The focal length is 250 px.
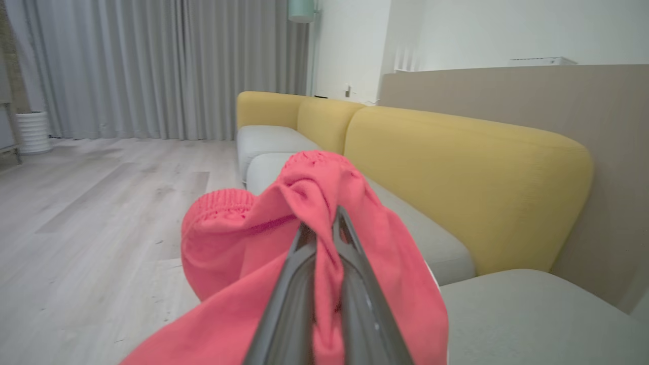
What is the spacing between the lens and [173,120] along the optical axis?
3020 millimetres

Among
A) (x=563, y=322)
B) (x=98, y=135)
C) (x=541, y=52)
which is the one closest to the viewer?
(x=563, y=322)

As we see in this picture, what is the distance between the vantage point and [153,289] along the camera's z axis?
0.873 metres

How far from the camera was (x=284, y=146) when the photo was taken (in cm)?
166.2

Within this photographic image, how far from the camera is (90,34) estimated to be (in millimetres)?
2449

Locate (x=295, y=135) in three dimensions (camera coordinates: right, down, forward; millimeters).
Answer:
(-254, -519, 2177)

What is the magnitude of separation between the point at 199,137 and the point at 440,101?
292.2 centimetres

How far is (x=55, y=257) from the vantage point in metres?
0.956

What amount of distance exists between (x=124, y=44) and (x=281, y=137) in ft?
7.387

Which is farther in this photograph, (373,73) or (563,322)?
(373,73)

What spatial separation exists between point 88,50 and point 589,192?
405.6 cm

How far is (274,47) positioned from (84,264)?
305.7 cm

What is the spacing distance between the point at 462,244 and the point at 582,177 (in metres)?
0.369

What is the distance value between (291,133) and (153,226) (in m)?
1.324

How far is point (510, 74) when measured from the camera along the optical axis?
933 mm

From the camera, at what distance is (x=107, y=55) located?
256.8 cm

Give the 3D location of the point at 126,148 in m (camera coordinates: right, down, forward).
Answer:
(-2.049, -0.472, 2.509)

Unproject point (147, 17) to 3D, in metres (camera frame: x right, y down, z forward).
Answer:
(-1.914, -1.916, 2.576)

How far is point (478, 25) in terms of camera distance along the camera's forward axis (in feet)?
4.323

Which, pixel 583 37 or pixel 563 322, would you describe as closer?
pixel 563 322

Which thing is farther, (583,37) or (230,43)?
(230,43)

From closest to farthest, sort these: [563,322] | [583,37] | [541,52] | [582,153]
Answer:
[563,322], [582,153], [583,37], [541,52]

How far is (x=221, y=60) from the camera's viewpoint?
2.963 metres
